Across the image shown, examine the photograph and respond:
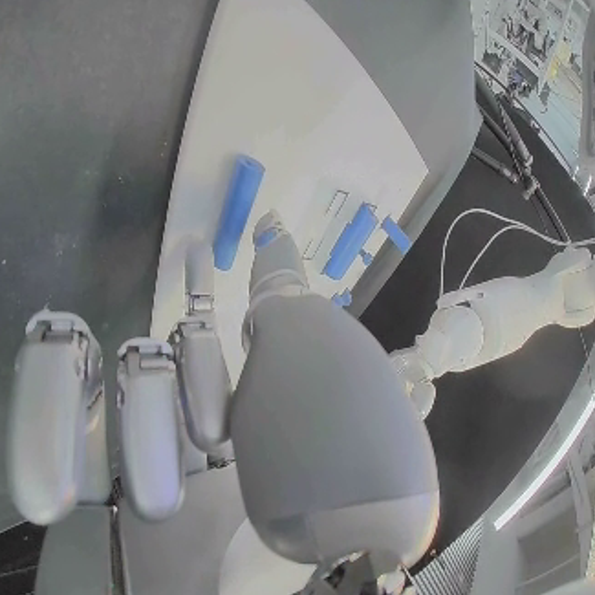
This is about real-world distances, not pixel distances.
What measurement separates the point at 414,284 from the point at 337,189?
0.68 metres

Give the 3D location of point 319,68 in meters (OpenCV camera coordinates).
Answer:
(0.015, -0.093, 0.109)

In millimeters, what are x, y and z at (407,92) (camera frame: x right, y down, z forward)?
(102, -142, 185)

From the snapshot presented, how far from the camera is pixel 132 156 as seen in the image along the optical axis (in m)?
0.08

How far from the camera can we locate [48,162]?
50 mm

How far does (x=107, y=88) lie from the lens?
0.178ft

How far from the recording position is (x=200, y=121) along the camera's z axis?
0.08m

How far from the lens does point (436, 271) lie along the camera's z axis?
2.407 feet

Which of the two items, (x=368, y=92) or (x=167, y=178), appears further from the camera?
(x=368, y=92)

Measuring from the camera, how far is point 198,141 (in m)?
0.09

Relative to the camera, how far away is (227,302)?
0.18m

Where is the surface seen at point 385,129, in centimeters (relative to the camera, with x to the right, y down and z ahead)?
(7.8, -11.3, 19.1)

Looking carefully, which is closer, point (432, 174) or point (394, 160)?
point (394, 160)

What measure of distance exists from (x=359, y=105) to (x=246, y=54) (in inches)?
3.78

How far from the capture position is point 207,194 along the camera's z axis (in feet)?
0.36

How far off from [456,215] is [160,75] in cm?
82.6

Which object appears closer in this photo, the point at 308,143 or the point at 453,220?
the point at 308,143

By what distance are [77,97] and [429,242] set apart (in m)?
0.84

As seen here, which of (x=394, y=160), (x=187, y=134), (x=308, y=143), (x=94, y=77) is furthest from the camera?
(x=394, y=160)

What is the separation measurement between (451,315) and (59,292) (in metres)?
0.48

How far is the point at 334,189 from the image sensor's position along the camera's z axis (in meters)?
0.19

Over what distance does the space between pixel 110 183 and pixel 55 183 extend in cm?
2.2

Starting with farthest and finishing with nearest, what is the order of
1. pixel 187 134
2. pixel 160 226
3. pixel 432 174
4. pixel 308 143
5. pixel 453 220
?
pixel 453 220
pixel 432 174
pixel 308 143
pixel 160 226
pixel 187 134
